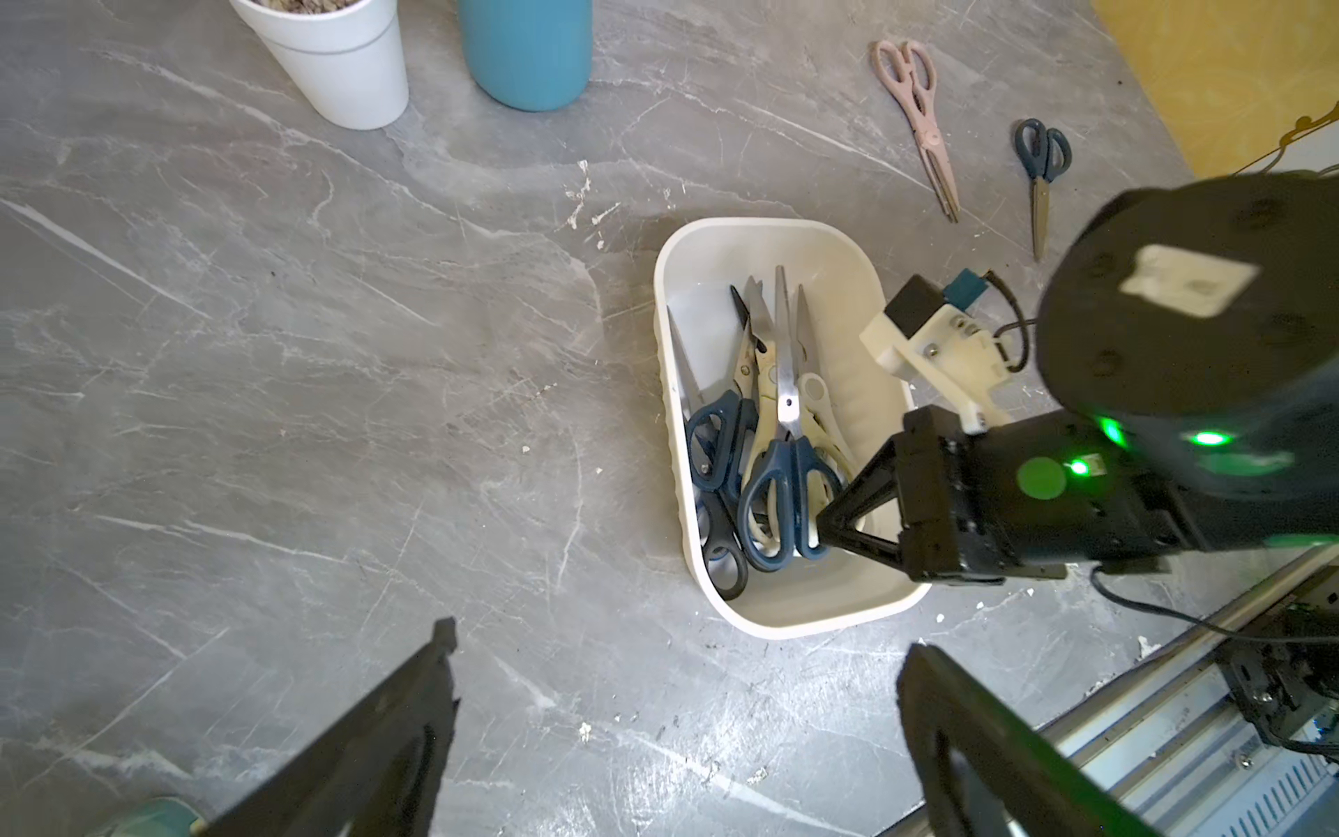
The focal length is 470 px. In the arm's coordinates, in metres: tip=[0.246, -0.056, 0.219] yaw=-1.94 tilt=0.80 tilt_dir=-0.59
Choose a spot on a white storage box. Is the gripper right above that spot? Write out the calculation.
White storage box: pixel (761, 225)
Going straight down, the gripper lands at: (600, 600)
Offset right in the picture ~ 0.093 m
Offset up in the picture ~ 0.225 m
Picture right, in the arm's axes = (cos(yaw), sin(yaw)) = (cos(-1.94), sin(-1.94)) = (-0.361, -0.933)
Picture up, in the arm's axes = (-sin(yaw), cos(yaw)) = (0.933, -0.361)
Move = offset right * picture right + offset up * picture up = 0.093 * (-0.361, -0.933) + 0.225 * (0.933, -0.361) = (0.176, -0.168) m
New position = tip + move = (0.246, -0.056) + (0.176, -0.168) = (0.422, -0.224) m
Length of the move = sqrt(0.176**2 + (-0.168)**2) = 0.243 m
Lined up (within 0.02 m)? 0.243 >= 0.02, so no
